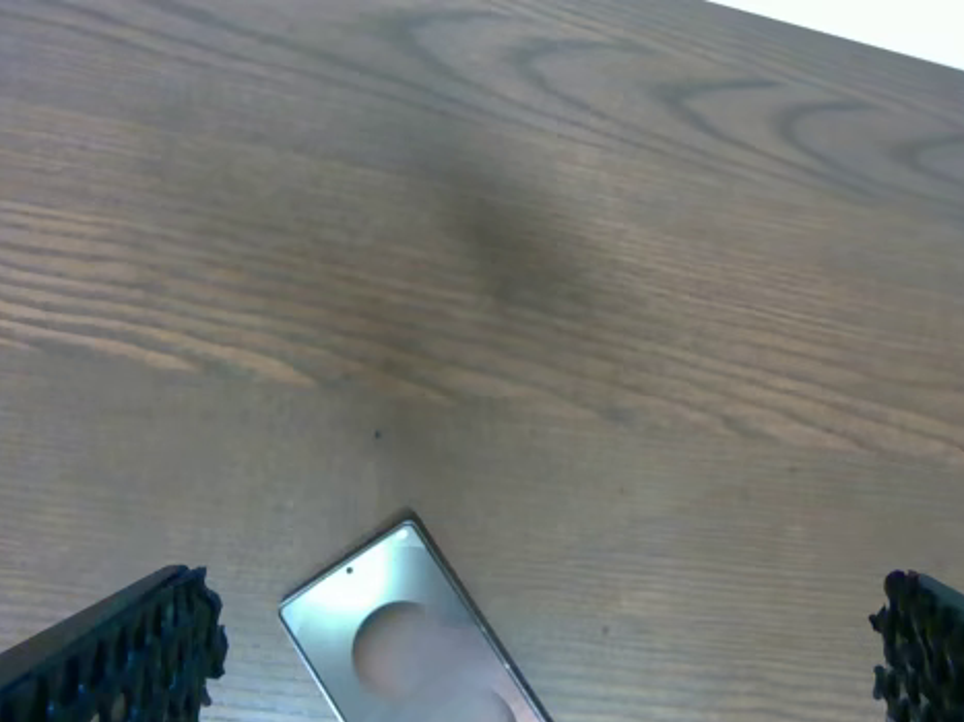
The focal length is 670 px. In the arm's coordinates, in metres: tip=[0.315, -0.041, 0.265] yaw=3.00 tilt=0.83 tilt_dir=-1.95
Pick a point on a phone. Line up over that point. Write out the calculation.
Phone: at (413, 669)
Going straight down, the gripper lands at: (424, 609)
Gap right in the image ≈ -0.002 m
Gap up in the image ≈ -0.029 m
Image right, in the arm's axes = (cos(yaw), sin(yaw)) = (cos(3.00), sin(3.00)) = (-0.990, 0.141)
Image up, in the arm's axes = (-sin(yaw), cos(yaw)) = (-0.141, -0.990)
Move = gap right · image right + gap up · image up = -0.002 · (-0.990, 0.141) + (-0.029) · (-0.141, -0.990) = (0.006, 0.028) m
Target = tip + move = (0.315, -0.041) + (0.006, 0.028) = (0.321, -0.013) m
Distance to move = √(0.006² + 0.028²) = 0.029 m
Lined up already (within 0.02 m)? 0.029 ≥ 0.02, so no
